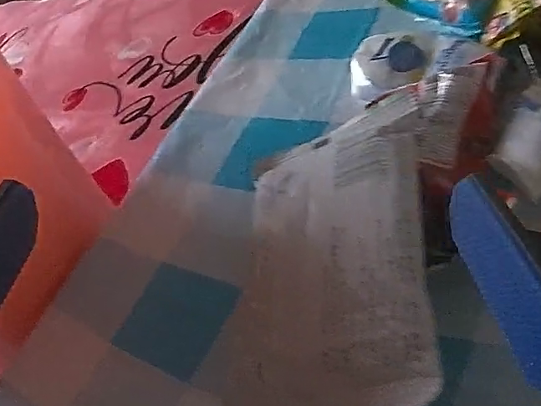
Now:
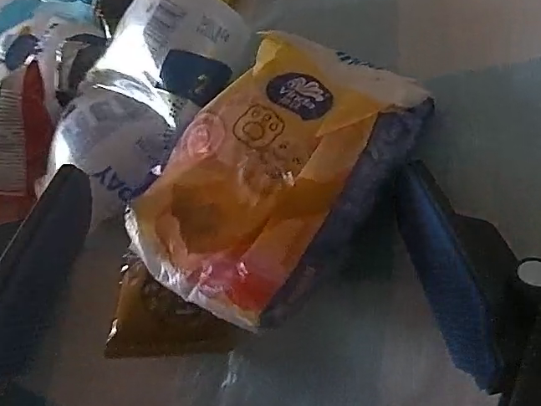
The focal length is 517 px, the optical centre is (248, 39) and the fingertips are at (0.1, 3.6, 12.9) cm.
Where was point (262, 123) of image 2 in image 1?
out of view
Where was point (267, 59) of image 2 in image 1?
out of view
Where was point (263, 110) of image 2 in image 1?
out of view
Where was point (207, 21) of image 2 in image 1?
out of view
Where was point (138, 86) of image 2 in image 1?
out of view
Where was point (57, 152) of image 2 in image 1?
[528, 134]
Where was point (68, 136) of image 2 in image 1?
out of view
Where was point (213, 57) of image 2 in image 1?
out of view
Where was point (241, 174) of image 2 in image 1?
out of view
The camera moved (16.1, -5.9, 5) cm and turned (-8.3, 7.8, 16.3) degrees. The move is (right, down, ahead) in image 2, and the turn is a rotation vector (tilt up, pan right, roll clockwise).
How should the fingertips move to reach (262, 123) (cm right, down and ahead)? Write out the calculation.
Same point in image 1: out of view, so can't triangulate
Estimated depth ≈ 11.8 cm
Right of the camera = (x − centre x) × depth ÷ focal length = (262 − 248) × 11.8 ÷ 517 = 0.3 cm
Down from the camera = (y − centre y) × depth ÷ focal length = (123 − 39) × 11.8 ÷ 517 = 1.9 cm
From the fingertips = (right, down, depth) − fingertips = (0.3, 1.9, 11.8) − (0.1, 3.6, 12.9) = (0.2, -1.7, -1.1) cm
Would closing now pinch that exact spot? no
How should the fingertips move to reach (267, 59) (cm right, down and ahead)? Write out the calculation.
Same point in image 1: out of view, so can't triangulate
Estimated depth ≈ 13.4 cm
Right of the camera = (x − centre x) × depth ÷ focal length = (267 − 248) × 13.4 ÷ 517 = 0.5 cm
Down from the camera = (y − centre y) × depth ÷ focal length = (59 − 39) × 13.4 ÷ 517 = 0.5 cm
From the fingertips = (right, down, depth) − fingertips = (0.5, 0.5, 13.4) − (0.1, 3.6, 12.9) = (0.4, -3.1, 0.5) cm
Would closing now pinch that exact spot? no
